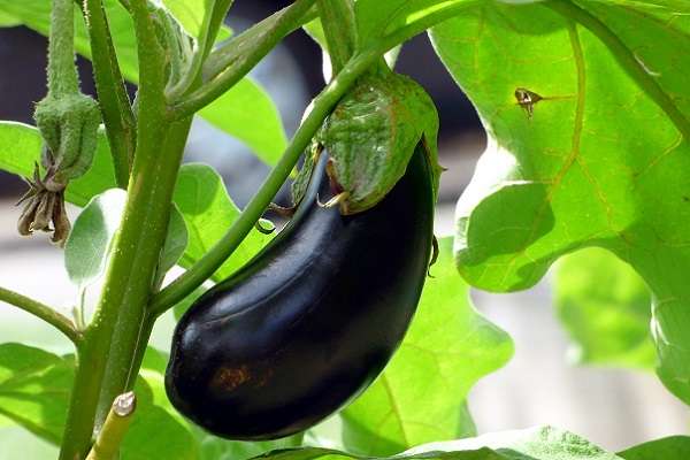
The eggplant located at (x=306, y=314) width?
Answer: Close to 72 mm.
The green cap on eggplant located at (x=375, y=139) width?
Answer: Close to 58 mm.
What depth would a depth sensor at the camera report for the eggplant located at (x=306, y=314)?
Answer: It's about 948 mm away.
